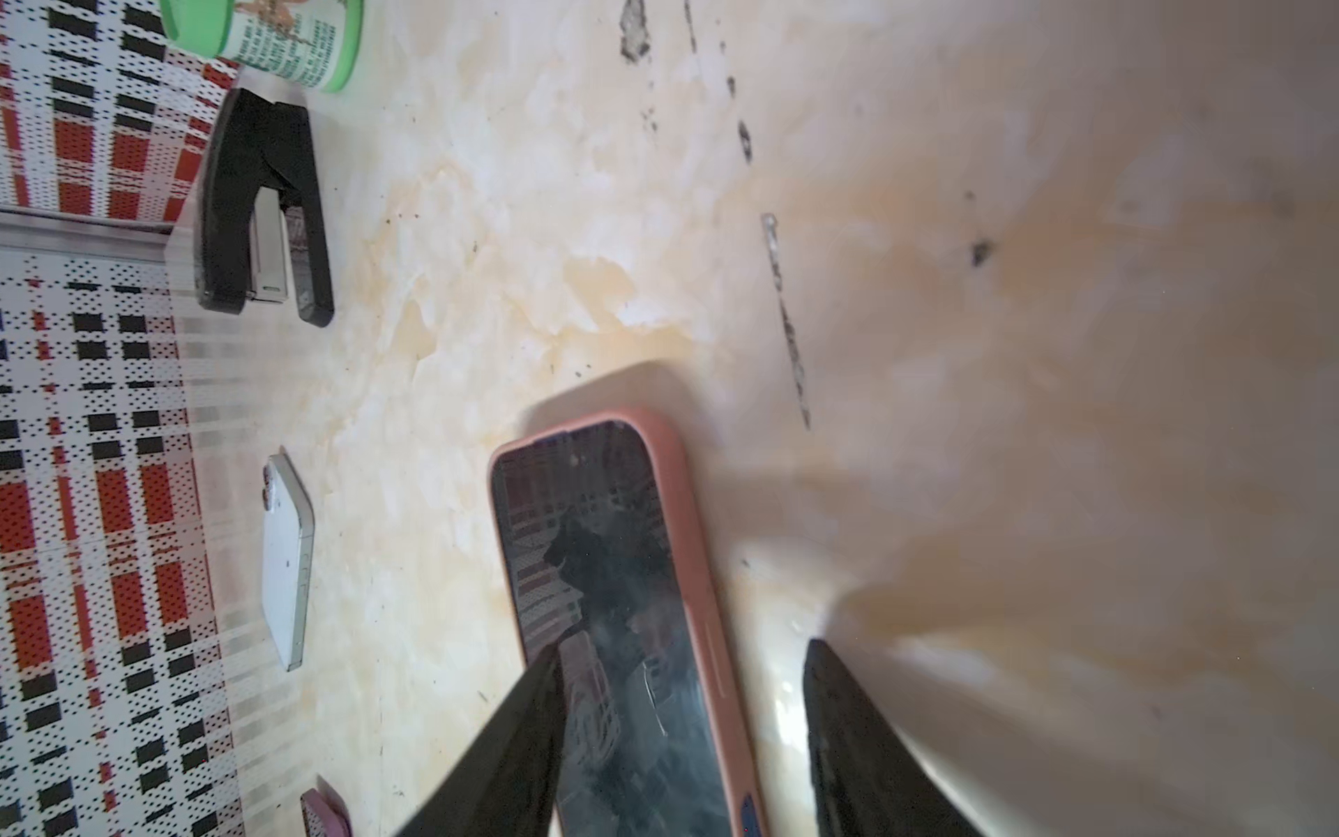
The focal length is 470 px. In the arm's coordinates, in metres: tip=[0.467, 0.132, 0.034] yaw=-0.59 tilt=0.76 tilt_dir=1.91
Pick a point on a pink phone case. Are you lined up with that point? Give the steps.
Pink phone case: at (615, 615)
Where the gripper would land if it went straight down: (715, 641)
Error right in the image ~ -0.027 m
Error up in the image ~ 0.000 m
Image right, in the arm's axes = (cos(yaw), sin(yaw)) = (cos(-0.59), sin(-0.59)) = (0.831, -0.556)
Image up, in the arm's axes = (-sin(yaw), cos(yaw)) = (0.556, 0.831)
Move = error right * image right + error up * image up = -0.027 * (0.831, -0.556) + 0.000 * (0.556, 0.831) = (-0.022, 0.015) m
New position = tip + move = (0.467, 0.132) + (-0.022, 0.015) = (0.445, 0.147) m
Distance to move = sqrt((-0.022)**2 + 0.015**2) = 0.027 m
Lined up (within 0.02 m)? 0.027 >= 0.02, so no
